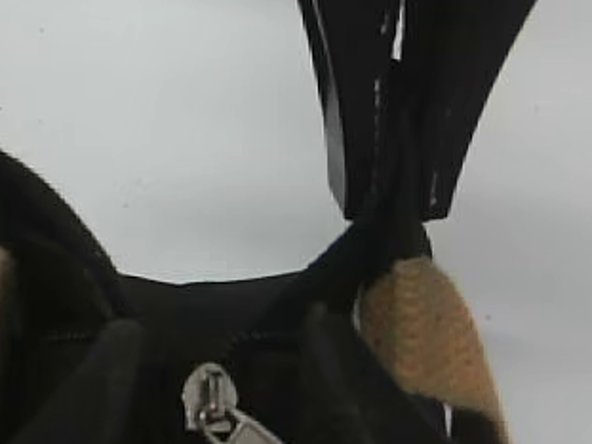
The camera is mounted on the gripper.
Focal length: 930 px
Prompt: Range to the surface at <187, 239>? (Unit: mm) Reply in plain English.
Response: 380 mm from the camera.

Prompt: Which lies at the greater depth: the surface at <514, 408> or the surface at <120, 422>? Reply in plain English.
Response: The surface at <514, 408>.

Prompt: quick q: the surface at <86, 174> under 600 mm from the cam? Answer yes or no.
Response: Yes.

Prompt: What's the z-distance of the surface at <78, 58> from the camera? (Unit: mm) Reply in plain English.
Response: Close to 410 mm.

